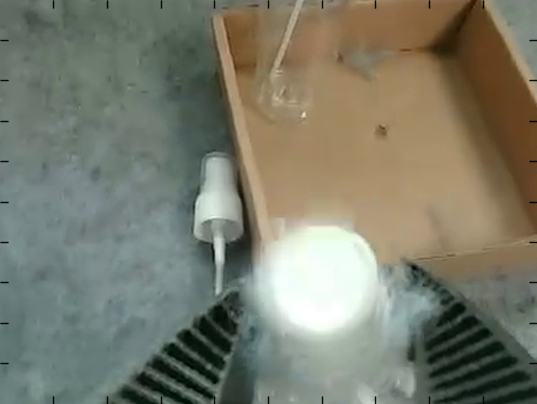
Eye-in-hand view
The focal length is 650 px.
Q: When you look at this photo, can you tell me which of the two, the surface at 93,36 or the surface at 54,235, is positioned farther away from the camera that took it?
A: The surface at 93,36.
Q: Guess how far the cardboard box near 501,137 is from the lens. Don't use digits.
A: Forty-one centimetres.
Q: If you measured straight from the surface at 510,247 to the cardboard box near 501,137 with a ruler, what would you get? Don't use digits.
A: Ten centimetres.
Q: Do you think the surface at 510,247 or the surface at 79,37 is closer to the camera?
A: The surface at 510,247.
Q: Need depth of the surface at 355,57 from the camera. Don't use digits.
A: Forty-five centimetres.
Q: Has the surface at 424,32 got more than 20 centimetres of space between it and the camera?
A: Yes.
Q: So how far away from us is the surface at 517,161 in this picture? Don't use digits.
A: Forty centimetres.
